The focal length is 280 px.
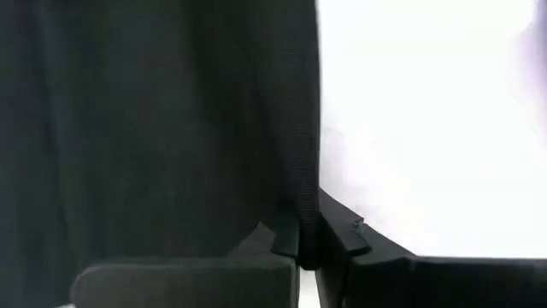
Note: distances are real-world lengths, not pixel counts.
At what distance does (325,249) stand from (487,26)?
127mm

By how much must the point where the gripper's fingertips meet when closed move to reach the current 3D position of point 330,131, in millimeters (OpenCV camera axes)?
(13, -30, 7)

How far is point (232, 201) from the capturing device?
4.73 inches

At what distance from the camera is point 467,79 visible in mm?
121

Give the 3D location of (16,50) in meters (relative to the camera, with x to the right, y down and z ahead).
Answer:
(-0.117, -0.048, 0.124)

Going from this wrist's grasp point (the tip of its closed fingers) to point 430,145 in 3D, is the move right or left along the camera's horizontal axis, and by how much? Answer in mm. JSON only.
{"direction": "right", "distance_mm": 56}

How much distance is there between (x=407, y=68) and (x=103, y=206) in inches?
5.82

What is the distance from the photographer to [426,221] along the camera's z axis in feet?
0.376

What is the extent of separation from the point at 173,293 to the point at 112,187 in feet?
0.347

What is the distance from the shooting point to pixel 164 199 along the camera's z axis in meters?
0.123

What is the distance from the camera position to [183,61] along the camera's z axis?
0.123m

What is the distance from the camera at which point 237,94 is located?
119 mm

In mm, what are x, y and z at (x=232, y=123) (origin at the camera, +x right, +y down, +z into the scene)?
(-19, -14, 120)

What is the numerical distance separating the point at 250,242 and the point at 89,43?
120mm

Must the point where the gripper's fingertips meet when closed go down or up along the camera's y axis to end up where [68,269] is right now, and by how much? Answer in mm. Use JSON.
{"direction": "down", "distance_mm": 32}

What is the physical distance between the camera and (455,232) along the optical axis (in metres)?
0.115

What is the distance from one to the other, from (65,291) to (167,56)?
11.6 cm

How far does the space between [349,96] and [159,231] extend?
0.336ft

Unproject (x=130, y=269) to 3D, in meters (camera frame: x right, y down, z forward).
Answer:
(-0.019, 0.014, 0.035)

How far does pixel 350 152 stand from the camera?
116mm

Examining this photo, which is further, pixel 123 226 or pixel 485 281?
pixel 123 226

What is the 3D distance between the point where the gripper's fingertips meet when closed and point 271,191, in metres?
0.014

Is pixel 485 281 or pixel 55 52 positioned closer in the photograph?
pixel 485 281

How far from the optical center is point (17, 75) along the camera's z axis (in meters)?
0.124
